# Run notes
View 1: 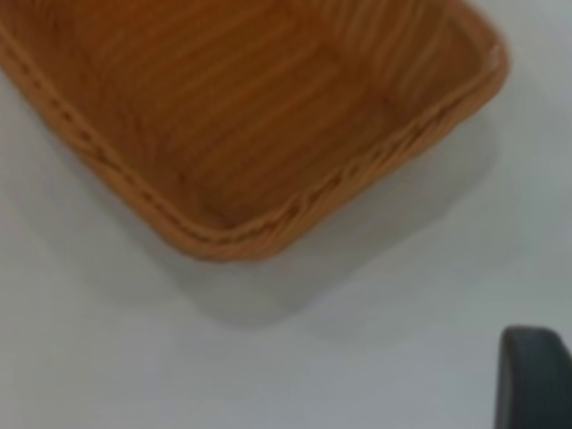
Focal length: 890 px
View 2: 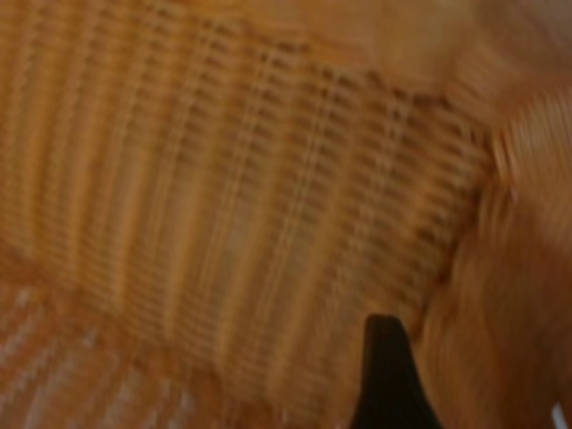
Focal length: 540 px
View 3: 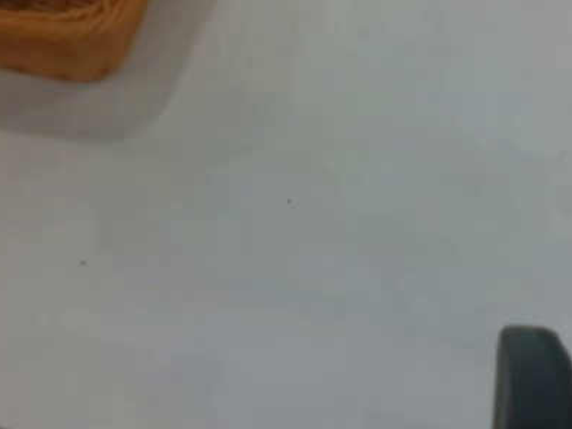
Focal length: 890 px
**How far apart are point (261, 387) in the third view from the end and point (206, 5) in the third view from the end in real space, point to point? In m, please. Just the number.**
0.245

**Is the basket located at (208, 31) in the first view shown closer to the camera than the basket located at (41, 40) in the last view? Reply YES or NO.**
NO

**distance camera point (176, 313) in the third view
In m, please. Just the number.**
0.447

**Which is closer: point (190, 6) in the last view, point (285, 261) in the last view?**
point (285, 261) in the last view

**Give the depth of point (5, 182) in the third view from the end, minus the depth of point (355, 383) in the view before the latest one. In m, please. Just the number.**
0.326

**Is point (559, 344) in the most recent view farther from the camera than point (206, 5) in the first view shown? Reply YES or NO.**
NO

